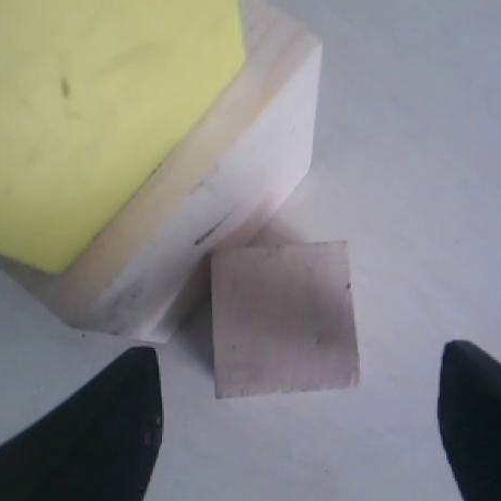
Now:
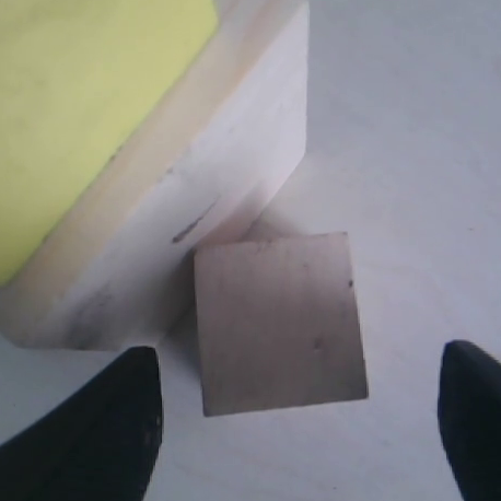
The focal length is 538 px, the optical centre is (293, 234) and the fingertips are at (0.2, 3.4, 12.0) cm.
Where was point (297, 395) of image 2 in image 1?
[298, 382]
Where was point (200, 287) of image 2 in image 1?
[216, 285]
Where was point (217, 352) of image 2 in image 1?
[228, 342]
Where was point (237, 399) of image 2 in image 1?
[245, 384]
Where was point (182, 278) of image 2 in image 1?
[197, 276]
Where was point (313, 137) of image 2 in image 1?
[316, 153]
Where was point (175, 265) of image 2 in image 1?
[194, 264]
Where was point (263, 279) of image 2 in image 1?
[271, 279]
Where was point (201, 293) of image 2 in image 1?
[216, 291]
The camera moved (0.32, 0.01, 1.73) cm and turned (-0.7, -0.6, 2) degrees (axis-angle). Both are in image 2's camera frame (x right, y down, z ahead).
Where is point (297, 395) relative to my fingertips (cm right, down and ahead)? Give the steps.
Match in image 1: (298, 382)
Lens distortion: small
Without the rotation = (298, 382) rotated by (0.7, 0.6, -2) degrees = (309, 375)
Shift in y = 375 - 395 = -20 px
Pixels from centre = 375 - 234 = 141 px
Depth = (focal length * move down - pixels from centre * move ahead) / shift = (538 * 0.01 - 141 * 1.73) / (-20) = (5.38 - 243.93) / (-20) = -238.55 / (-20) = 11.9 cm
Right of the camera = (x - centre x) * depth / focal length = (297 - 293) * 11.9 / 538 = 0.1 cm
Down from the camera = (y - centre y) * depth / focal length = (395 - 234) * 11.9 / 538 = 3.6 cm
Offset = (right, down, depth) - fingertips = (0.1, 3.6, 11.9) - (0.2, 3.4, 12.0) = (-0.1, 0.2, -0.1) cm
Would the fingertips close on that exact spot? yes
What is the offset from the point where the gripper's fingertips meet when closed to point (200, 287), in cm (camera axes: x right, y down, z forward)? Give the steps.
Match in image 1: (216, 285)
Lens distortion: small
Without the rotation = (216, 285) rotated by (0.7, 0.6, -2) degrees = (224, 281)
Shift in x = 224 - 200 = 24 px
Pixels from centre = 224 - 293 = -69 px
Depth = (focal length * move right - pixels from centre * move ahead) / shift = (538 * 0.32 - (-69) * 1.73) / 24 = (172.16 - (-119.37)) / 24 = 291.53 / 24 = 12.1 cm
Right of the camera = (x - centre x) * depth / focal length = (200 - 293) * 12.1 / 538 = -2.1 cm
Down from the camera = (y - centre y) * depth / focal length = (287 - 234) * 12.1 / 538 = 1.2 cm
Offset = (right, down, depth) - fingertips = (-2.1, 1.2, 12.1) - (0.2, 3.4, 12.0) = (-2.3, -2.2, 0.1) cm
Would the fingertips close on that exact spot? no
